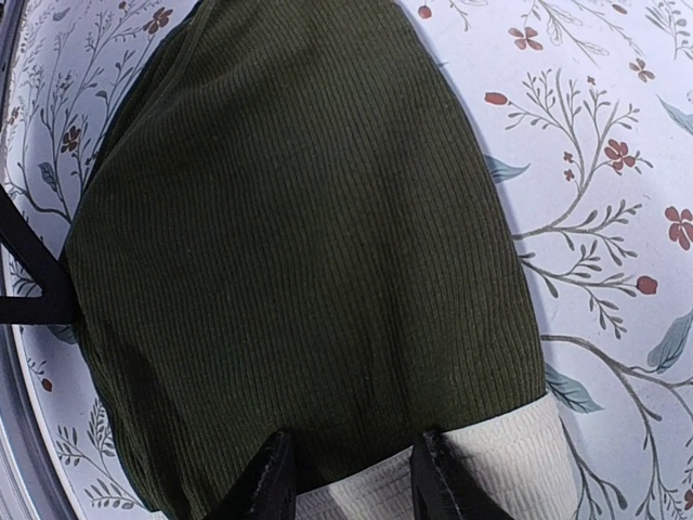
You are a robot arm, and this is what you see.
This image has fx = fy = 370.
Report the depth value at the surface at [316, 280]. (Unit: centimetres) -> The depth is 10.3 cm.
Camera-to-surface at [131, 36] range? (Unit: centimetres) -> Maybe 15.2 cm.
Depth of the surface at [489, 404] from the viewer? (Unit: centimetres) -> The depth is 8.8 cm.
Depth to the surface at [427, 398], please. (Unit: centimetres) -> That's 9.4 cm.
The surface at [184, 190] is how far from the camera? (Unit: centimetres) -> Maybe 11.2 cm.
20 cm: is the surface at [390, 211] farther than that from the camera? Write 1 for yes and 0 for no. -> 0
